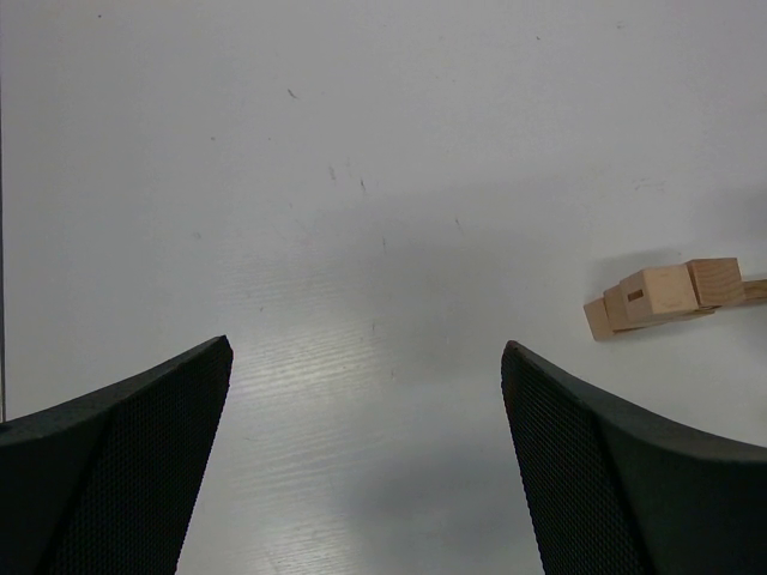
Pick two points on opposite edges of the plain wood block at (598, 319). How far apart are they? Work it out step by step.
Physical size ~ 3.1 cm
Opposite edges: (592, 300), (605, 339)
Size in the image = sqrt((605 - 592)**2 + (339 - 300)**2) = 41 px
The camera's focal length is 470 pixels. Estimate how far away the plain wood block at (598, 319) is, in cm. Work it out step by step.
Depth = focal length * physical size / size in the image = 470 * 3.1 / 41 = 35.5 cm
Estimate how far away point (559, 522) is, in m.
0.097
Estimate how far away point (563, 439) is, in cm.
9.5
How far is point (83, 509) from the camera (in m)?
0.077
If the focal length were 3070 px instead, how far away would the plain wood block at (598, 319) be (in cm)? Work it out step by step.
Depth = focal length * physical size / size in the image = 3070 * 3.1 / 41 = 232.1 cm
